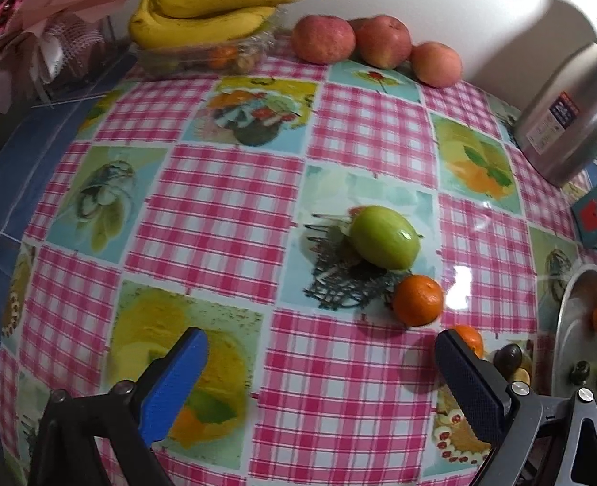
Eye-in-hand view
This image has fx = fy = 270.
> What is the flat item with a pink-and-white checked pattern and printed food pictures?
It is a tablecloth.
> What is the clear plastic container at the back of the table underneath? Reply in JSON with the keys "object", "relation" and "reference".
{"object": "clear plastic container", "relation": "under", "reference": "bananas"}
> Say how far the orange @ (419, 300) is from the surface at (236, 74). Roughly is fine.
Approximately 302 mm.
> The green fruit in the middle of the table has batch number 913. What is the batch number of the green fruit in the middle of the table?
Its batch number is 913.
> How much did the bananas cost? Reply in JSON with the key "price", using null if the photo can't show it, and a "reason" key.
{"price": null, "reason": "The photo doesn't show what the bananas cost."}
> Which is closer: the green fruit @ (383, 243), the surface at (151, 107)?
The green fruit @ (383, 243), I think.
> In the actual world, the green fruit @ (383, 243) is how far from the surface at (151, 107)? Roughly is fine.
Somewhere around 280 mm.
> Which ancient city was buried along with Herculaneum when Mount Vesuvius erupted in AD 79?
The city of Pompeii was buried in that eruption.
